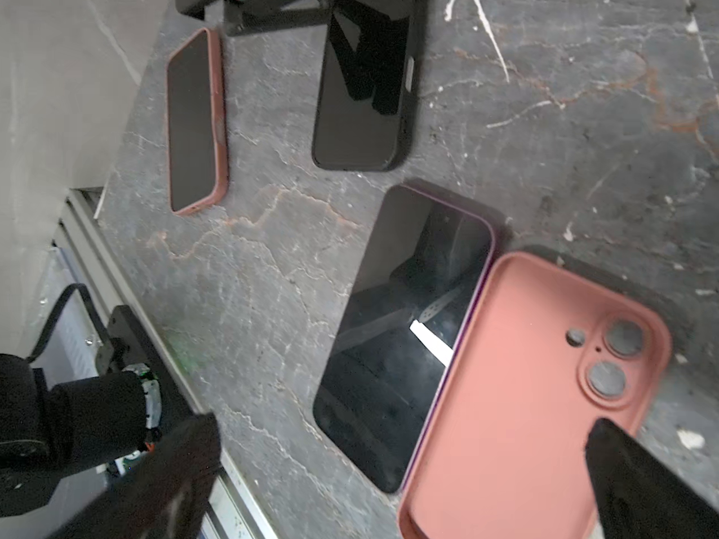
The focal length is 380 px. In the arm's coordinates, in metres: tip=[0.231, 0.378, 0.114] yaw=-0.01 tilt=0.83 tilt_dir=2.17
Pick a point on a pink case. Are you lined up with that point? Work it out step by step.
Pink case: at (527, 395)
Going straight down, the gripper lands at: (509, 366)
Error right in the image: about 0.007 m
Error up in the image: about -0.011 m
Image right, in the arm's axes = (cos(yaw), sin(yaw)) = (cos(-0.01), sin(-0.01)) = (1.000, -0.010)
Image up, in the arm's axes = (-sin(yaw), cos(yaw)) = (0.010, 1.000)
Move = error right * image right + error up * image up = 0.007 * (1.000, -0.010) + (-0.011) * (0.010, 1.000) = (0.007, -0.011) m
Target = tip + move = (0.231, 0.378) + (0.007, -0.011) = (0.238, 0.367) m
Length of the move = sqrt(0.007^2 + (-0.011)^2) = 0.013 m
Lined up (within 0.02 m)? 0.013 < 0.02, so yes
